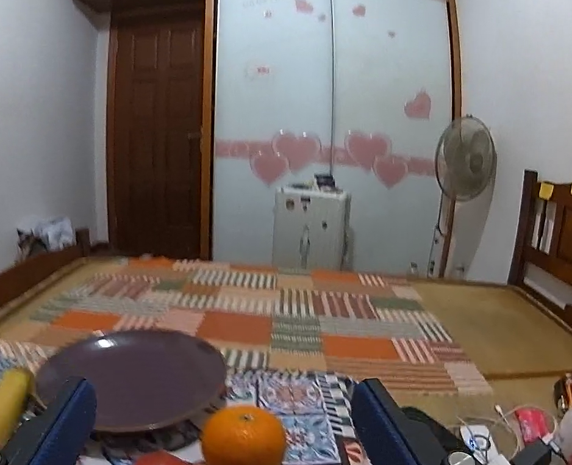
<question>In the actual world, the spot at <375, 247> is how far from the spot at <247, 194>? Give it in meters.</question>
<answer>0.85 meters</answer>
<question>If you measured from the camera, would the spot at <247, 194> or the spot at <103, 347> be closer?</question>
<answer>The spot at <103, 347> sits closer.</answer>
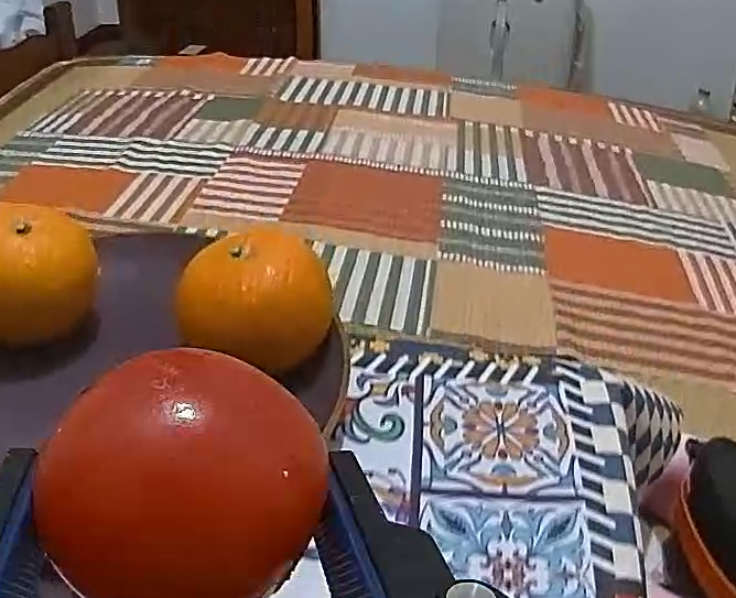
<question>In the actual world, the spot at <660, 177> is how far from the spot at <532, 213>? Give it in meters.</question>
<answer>0.30 meters</answer>
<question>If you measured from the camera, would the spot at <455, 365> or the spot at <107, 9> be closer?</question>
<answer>The spot at <455, 365> sits closer.</answer>
